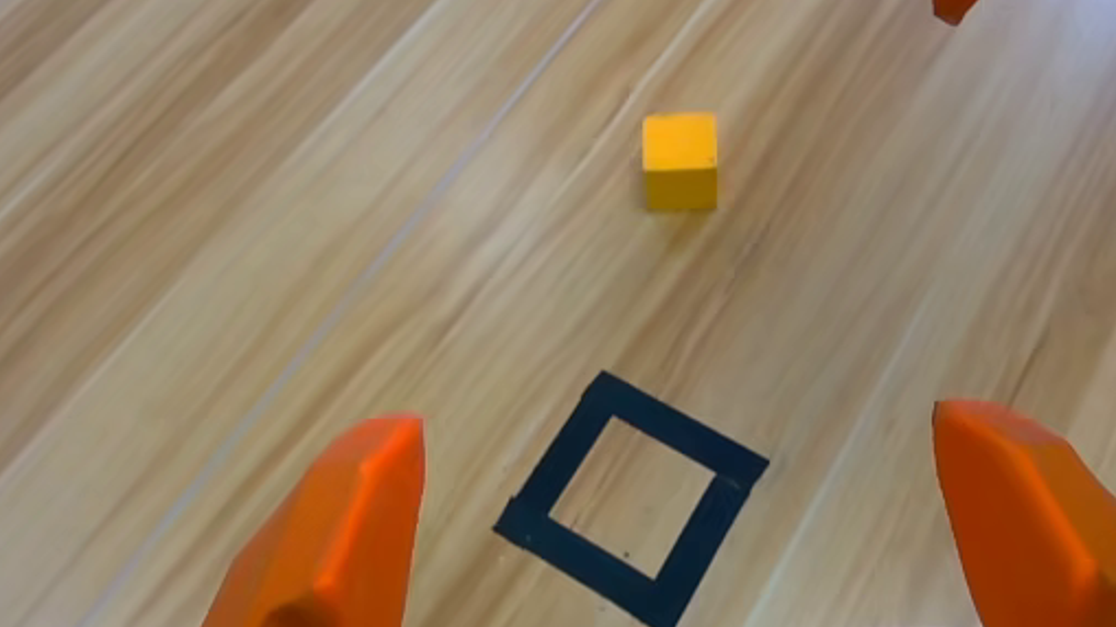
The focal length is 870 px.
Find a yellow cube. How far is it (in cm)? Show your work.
Position in the image: (680, 163)
Endpoints: (680, 112), (680, 211)
Span in pixels = 211 − 112 = 99 px
True span ≈ 5.4 cm
Distance from the camera = focal length × true span ÷ span in pixels = 870 × 5.4 ÷ 99 = 47.5 cm
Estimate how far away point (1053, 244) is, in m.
0.47
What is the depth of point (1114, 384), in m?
0.43
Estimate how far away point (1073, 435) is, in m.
0.42
